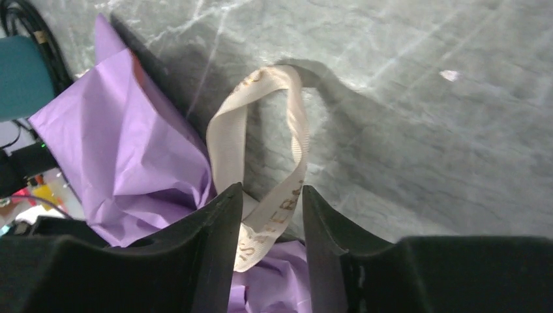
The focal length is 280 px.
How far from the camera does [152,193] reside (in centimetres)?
19.3

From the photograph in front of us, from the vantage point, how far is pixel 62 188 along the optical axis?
0.831 metres

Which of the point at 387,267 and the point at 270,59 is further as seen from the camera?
the point at 270,59

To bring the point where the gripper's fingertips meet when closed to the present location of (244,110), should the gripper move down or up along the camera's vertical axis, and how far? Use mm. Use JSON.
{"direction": "up", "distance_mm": 45}

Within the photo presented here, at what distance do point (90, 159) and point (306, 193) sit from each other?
16.1cm

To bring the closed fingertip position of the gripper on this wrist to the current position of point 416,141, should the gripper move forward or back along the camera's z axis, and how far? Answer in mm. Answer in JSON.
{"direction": "back", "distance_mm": 26}

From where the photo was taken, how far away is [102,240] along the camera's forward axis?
28.7cm

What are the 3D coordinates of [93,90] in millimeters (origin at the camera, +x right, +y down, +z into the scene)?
(-132, -46, 197)

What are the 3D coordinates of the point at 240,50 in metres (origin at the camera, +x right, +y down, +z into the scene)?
(-0.023, -0.060, 0.162)

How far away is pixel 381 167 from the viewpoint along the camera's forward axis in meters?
0.140

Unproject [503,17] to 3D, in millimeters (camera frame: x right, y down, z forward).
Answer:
(70, -44, 89)

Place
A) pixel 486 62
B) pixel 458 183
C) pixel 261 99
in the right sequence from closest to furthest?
pixel 486 62, pixel 458 183, pixel 261 99

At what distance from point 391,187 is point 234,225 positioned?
0.259ft

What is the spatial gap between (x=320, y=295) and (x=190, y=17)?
6.76 inches

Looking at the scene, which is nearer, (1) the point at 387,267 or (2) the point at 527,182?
(1) the point at 387,267

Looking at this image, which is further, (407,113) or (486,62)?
(407,113)

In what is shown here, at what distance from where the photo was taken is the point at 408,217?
0.143m

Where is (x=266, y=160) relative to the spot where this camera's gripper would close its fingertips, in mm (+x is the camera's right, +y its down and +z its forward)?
(-4, -15, 41)

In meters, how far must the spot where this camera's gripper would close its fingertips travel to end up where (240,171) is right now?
0.044

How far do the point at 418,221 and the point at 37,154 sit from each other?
2.342ft

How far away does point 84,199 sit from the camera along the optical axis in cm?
19.8

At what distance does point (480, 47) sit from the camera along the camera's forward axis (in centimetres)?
9.5

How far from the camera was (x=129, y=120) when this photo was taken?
0.164 m

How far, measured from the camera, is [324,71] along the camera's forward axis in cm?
13.5

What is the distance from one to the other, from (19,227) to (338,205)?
295 mm

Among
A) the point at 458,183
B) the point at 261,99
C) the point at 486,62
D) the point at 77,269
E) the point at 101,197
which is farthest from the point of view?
the point at 101,197

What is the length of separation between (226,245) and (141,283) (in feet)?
0.194
